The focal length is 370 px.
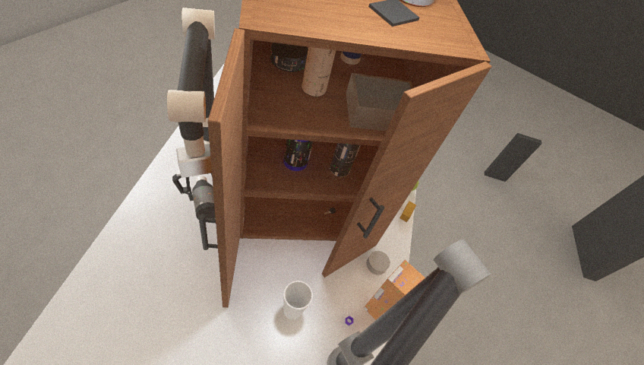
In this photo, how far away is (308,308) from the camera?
37.14 inches

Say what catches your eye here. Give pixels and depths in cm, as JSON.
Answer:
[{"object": "cup", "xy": [296, 299], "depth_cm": 93.1}, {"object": "can", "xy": [317, 71], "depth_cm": 73.0}]

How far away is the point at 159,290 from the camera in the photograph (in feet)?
2.961

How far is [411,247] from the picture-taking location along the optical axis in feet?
7.279

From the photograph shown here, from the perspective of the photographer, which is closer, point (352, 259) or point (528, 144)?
point (352, 259)

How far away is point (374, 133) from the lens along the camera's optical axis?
2.466ft

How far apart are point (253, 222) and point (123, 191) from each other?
4.581ft

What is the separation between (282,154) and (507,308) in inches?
71.15

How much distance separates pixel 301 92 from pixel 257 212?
1.374 feet

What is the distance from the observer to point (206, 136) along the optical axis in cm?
114.6

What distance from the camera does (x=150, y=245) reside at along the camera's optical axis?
0.964m

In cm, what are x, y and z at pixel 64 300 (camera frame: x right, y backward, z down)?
(-59.0, -85.0, 27.1)

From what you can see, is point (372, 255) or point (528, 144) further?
point (528, 144)

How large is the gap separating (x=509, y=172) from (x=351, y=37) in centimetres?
242.6

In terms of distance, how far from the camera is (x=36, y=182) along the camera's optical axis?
202.2 cm

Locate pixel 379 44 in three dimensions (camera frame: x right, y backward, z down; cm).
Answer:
(8.9, -57.2, -21.3)

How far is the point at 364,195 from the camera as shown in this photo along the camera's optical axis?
693mm

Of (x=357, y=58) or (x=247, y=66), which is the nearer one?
(x=247, y=66)
